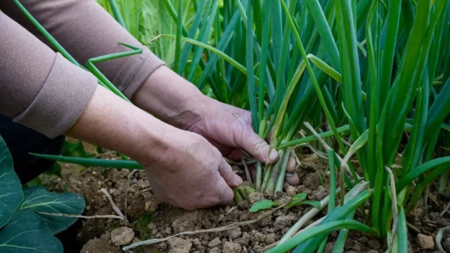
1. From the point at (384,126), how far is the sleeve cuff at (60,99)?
39.5 centimetres
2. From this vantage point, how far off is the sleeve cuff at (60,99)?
82.5 centimetres
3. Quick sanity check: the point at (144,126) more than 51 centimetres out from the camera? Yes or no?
yes
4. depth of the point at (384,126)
76.0 centimetres
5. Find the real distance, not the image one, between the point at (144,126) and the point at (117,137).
3.9 centimetres
